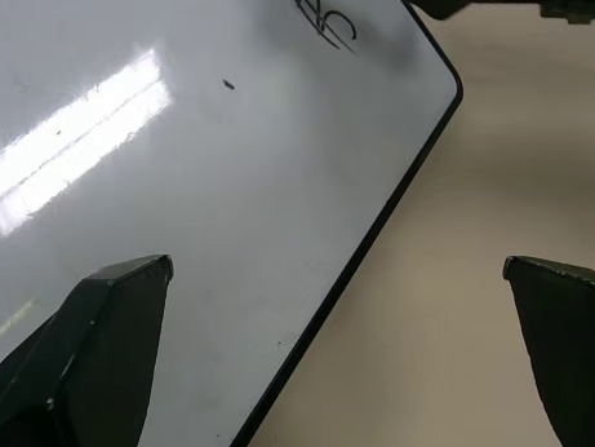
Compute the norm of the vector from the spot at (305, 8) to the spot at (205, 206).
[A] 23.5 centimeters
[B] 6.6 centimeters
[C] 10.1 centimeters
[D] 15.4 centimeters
[C] 10.1 centimeters

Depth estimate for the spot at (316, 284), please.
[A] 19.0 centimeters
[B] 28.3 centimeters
[A] 19.0 centimeters

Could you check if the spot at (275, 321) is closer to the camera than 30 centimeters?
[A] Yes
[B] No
[A] Yes

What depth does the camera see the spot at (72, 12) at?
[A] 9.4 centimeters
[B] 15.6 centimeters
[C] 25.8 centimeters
[B] 15.6 centimeters

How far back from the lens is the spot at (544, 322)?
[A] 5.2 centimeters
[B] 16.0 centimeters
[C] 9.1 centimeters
[C] 9.1 centimeters

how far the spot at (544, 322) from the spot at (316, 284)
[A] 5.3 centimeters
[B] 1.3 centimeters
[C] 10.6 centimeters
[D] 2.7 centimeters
[C] 10.6 centimeters

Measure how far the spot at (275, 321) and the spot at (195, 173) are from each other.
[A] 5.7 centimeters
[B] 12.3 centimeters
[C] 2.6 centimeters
[A] 5.7 centimeters

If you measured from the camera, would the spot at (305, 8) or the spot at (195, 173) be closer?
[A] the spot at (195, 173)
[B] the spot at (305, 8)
[A] the spot at (195, 173)

